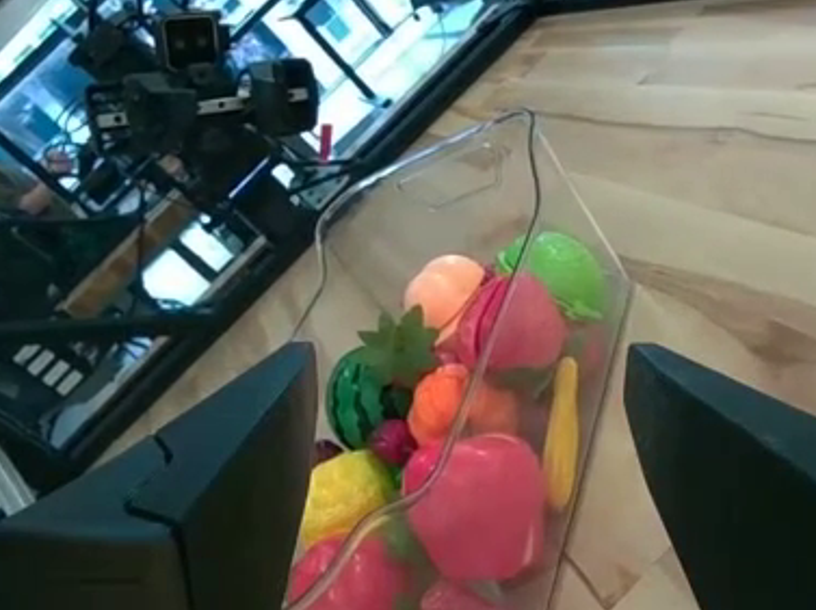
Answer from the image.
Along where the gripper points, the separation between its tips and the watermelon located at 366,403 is 0.19 m.
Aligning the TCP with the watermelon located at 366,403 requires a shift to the left.
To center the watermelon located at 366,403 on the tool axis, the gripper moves 0.04 m to the left and 0.13 m down.
